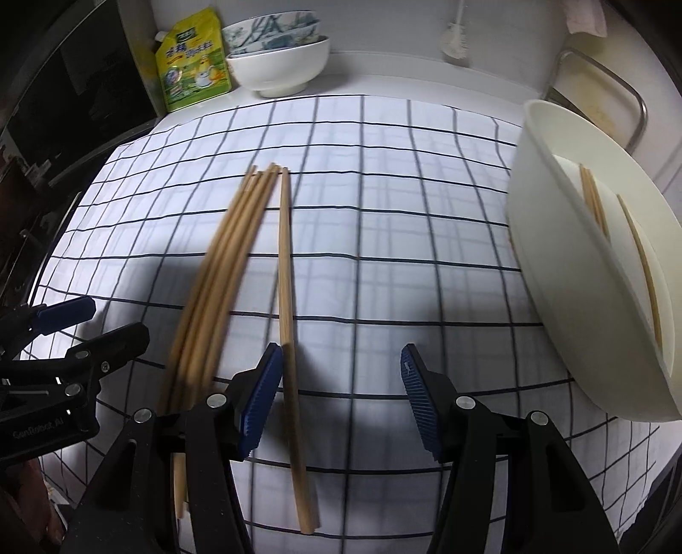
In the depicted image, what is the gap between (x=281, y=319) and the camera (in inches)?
5.39

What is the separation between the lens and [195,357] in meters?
0.123

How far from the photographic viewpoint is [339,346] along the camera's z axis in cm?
13.2

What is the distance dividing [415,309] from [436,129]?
0.631 feet

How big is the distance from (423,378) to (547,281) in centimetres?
9.1

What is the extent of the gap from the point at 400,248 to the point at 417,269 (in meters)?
0.017

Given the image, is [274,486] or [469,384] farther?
[469,384]

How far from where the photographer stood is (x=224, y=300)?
0.464 ft

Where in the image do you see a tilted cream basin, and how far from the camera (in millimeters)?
(554, 264), 100 millimeters

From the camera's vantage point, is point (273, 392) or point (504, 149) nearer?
point (273, 392)

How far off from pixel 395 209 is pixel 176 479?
21.8 cm

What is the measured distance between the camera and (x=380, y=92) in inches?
10.75

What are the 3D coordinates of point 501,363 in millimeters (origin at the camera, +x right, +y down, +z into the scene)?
(89, 41, 124)

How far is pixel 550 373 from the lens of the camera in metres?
0.118

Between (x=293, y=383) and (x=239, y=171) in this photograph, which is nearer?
(x=293, y=383)

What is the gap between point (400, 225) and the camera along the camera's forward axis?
165 millimetres

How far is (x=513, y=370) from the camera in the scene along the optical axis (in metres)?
0.121

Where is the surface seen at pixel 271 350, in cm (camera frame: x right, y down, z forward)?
(-3.1, 2.6, 11.0)
